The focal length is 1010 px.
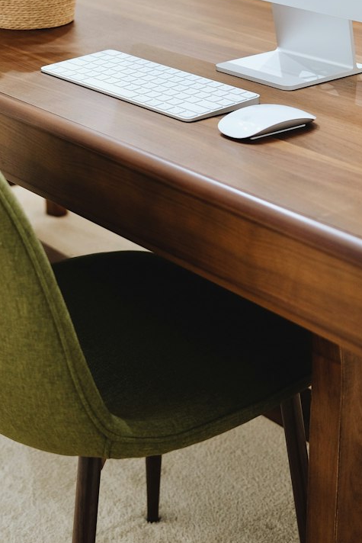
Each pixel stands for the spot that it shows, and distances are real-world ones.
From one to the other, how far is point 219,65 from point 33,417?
1.83 ft

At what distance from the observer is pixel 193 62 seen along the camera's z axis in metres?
1.39

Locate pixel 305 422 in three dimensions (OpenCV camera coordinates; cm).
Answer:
(20, 24, 165)

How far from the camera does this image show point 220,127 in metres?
1.12

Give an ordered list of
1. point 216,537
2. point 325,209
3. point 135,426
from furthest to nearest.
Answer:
point 216,537 → point 135,426 → point 325,209

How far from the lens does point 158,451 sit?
112cm

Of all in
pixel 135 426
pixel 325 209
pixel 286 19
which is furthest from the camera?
pixel 286 19

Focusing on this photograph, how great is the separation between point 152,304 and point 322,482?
1.18 ft

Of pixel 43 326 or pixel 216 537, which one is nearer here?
pixel 43 326

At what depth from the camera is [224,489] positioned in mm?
1743

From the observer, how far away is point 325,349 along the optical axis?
3.44 ft

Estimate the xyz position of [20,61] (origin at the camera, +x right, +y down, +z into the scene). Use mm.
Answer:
(-224, -293, 1396)

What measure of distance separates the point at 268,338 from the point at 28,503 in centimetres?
62

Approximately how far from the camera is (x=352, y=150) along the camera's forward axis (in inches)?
42.6

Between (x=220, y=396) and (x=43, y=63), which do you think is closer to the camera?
(x=220, y=396)

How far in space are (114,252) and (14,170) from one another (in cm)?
26

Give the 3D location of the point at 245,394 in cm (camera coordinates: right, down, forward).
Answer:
(7, 14, 118)

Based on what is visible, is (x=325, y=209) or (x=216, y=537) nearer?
(x=325, y=209)

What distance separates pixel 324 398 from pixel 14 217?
1.27 feet

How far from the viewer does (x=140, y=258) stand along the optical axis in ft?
4.84

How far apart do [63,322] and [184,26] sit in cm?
74

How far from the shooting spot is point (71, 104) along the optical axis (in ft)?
4.01

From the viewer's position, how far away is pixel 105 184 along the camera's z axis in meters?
1.13
